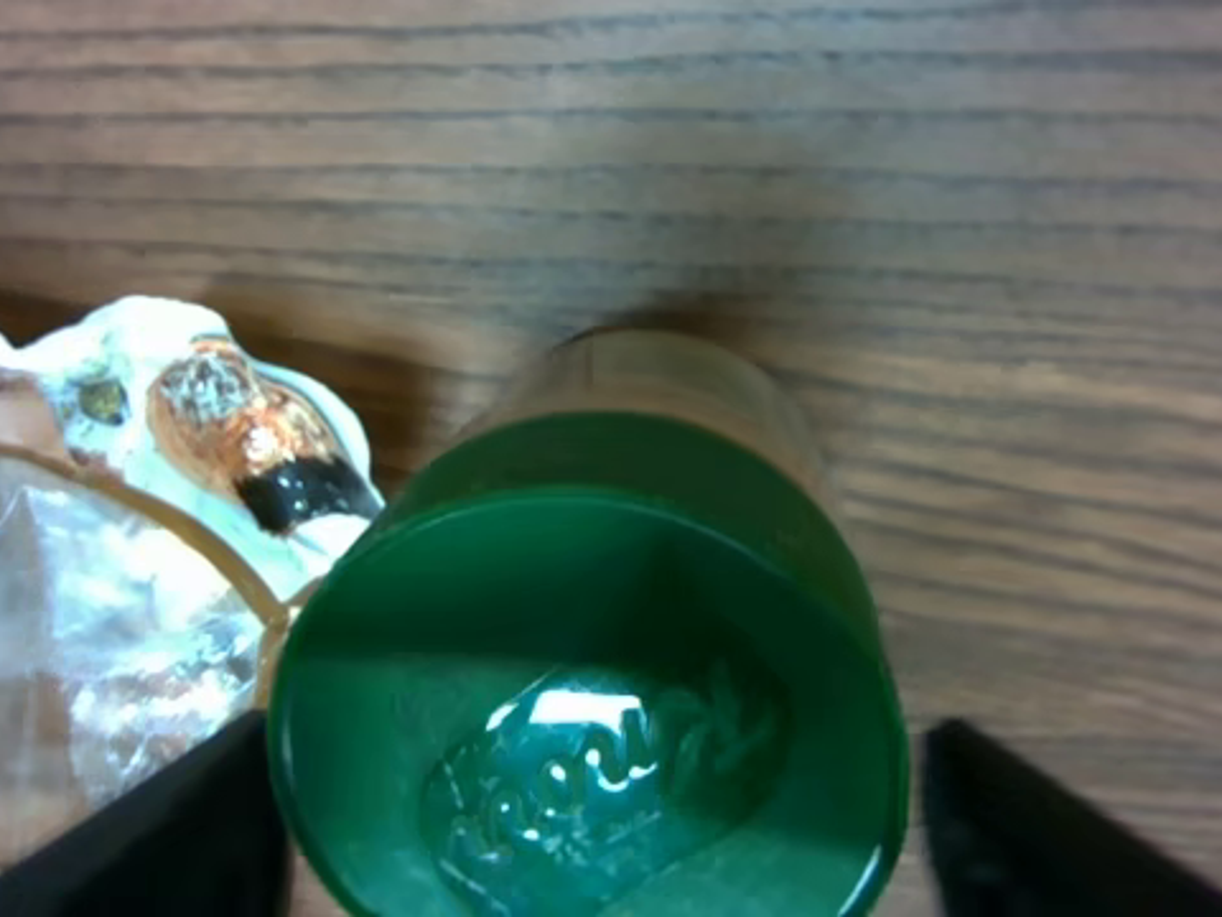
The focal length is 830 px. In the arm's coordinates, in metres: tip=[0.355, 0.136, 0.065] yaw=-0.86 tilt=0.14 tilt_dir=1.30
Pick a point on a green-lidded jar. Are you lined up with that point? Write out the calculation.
Green-lidded jar: pixel (591, 729)
Spot straight below the gripper: (625, 758)
Offset right in the image ~ -0.002 m
Offset up in the image ~ 0.013 m
Image right, in the arm's axes = (cos(yaw), sin(yaw)) = (cos(-0.86), sin(-0.86)) = (0.652, -0.758)
Image up, in the arm's axes = (-sin(yaw), cos(yaw)) = (0.758, 0.652)
Move = offset right * image right + offset up * image up = -0.002 * (0.652, -0.758) + 0.013 * (0.758, 0.652) = (0.009, 0.010) m
Goal = tip + move = (0.355, 0.136) + (0.009, 0.010) = (0.364, 0.146) m
Distance to move = sqrt(0.009**2 + 0.010**2) = 0.013 m
Lined up (within 0.02 m)? 0.013 < 0.02, so yes
